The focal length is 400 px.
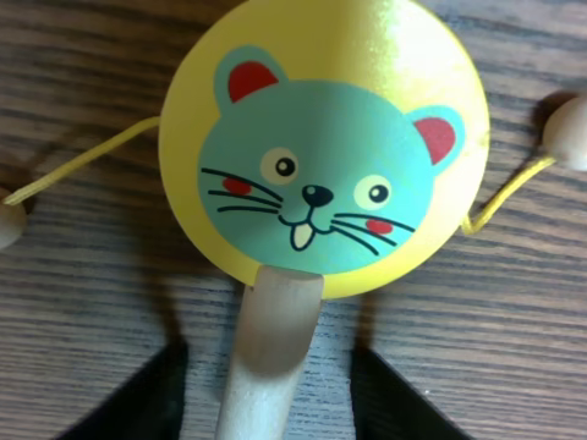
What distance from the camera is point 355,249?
0.068m

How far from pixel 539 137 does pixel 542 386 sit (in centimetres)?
6.8

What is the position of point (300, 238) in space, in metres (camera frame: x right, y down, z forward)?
(0.001, 0.003, 0.066)

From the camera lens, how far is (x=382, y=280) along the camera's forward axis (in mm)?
71

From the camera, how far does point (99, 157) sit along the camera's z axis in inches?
2.74

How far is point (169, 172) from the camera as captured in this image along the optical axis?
61mm

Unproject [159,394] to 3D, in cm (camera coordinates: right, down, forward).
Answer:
(-2.5, 3.2, 7.2)

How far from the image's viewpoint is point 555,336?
0.094 meters

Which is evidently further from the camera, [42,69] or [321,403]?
[321,403]

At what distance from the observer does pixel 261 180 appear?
62 mm

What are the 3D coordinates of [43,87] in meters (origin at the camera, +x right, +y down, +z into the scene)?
(-0.042, -0.022, 0.063)

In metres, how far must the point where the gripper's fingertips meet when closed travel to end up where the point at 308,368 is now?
0.011

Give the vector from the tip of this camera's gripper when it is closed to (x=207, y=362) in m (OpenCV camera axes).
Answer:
(-0.015, 0.001, 0.001)

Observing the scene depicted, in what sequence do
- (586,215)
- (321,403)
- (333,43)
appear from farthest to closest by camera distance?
(321,403)
(586,215)
(333,43)

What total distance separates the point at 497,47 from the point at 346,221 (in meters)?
0.036

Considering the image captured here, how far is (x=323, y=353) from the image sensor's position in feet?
0.312

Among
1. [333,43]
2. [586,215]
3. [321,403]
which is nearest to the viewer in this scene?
[333,43]

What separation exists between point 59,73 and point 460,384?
0.110 metres

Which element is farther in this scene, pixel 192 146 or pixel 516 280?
pixel 516 280

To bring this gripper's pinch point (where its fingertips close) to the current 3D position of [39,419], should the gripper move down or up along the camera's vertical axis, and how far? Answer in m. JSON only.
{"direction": "down", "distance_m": 0.022}

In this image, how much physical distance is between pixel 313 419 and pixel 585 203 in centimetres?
8.1

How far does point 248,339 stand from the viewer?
0.238 ft

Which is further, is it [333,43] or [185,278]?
[185,278]

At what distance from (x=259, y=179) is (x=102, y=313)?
54 mm

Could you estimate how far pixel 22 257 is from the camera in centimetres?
8.0

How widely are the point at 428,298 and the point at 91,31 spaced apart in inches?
3.20

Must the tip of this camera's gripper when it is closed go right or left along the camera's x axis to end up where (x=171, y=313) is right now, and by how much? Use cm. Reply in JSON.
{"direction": "left", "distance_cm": 2.1}
